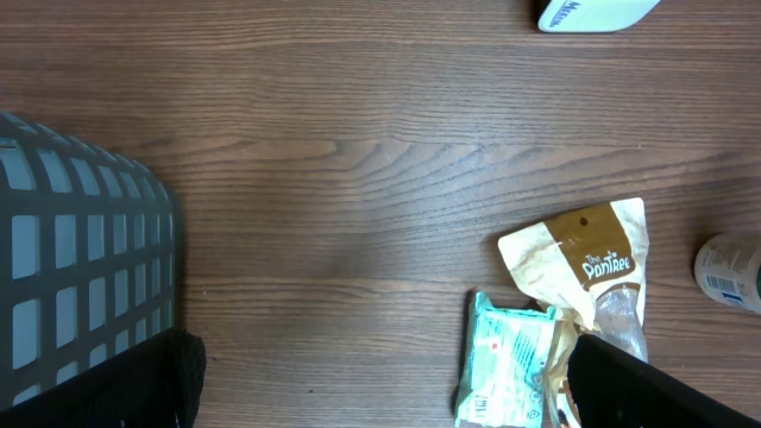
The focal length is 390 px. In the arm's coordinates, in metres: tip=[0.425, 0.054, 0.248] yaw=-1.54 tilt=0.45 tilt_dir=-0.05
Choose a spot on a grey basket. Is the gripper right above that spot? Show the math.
Grey basket: pixel (90, 215)
Spot straight below the gripper: (369, 251)
Gap right in the picture ≈ -0.146 m
Gap up in the picture ≈ 0.032 m
Picture right, in the arm's axes = (cos(yaw), sin(yaw)) = (cos(-1.54), sin(-1.54)) = (0.031, -1.000)
Picture up, in the arm's axes = (-sin(yaw), cos(yaw)) = (1.000, 0.031)
Move = gap right × picture right + gap up × picture up = -0.146 × (0.031, -1.000) + 0.032 × (1.000, 0.031) = (0.027, 0.147) m
Target = tip + move = (0.425, 0.054) + (0.027, 0.147) = (0.452, 0.201) m
Distance to move = √(0.027² + 0.147²) = 0.149 m
Lined up (within 0.02 m)? 0.149 ≥ 0.02, so no
